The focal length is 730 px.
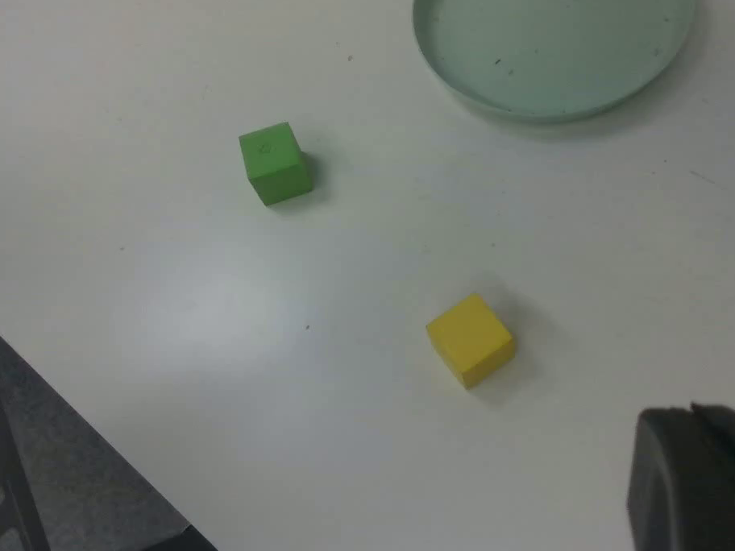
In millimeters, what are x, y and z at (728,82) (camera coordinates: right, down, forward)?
(234, -125, 470)

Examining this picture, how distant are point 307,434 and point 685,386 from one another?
215mm

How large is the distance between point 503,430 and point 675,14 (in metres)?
0.305

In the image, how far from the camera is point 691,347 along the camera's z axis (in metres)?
0.407

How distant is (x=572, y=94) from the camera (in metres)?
0.484

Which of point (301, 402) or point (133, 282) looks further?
point (133, 282)

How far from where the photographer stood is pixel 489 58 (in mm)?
509

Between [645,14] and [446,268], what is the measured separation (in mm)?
228

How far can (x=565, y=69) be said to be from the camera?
1.618 feet

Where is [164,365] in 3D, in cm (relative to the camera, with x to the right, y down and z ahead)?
(-12.7, 5.7, 46.5)

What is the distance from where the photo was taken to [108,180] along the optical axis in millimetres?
534

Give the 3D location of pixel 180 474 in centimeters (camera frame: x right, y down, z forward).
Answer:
(-11.0, 11.7, 43.4)

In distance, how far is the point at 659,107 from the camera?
47.3 cm

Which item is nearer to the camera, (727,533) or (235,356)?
(727,533)

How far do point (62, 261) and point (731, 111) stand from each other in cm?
45.4

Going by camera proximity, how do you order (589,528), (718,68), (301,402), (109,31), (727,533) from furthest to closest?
1. (109,31)
2. (718,68)
3. (301,402)
4. (589,528)
5. (727,533)

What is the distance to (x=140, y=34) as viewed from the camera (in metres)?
0.588

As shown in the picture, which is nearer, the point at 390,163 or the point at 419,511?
the point at 419,511

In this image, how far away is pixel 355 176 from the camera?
496mm

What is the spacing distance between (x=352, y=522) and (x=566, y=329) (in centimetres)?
16.5

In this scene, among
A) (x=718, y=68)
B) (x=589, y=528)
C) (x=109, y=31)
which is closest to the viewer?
(x=589, y=528)

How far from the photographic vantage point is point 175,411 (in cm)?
45.1

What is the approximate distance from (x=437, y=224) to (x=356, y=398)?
123 millimetres
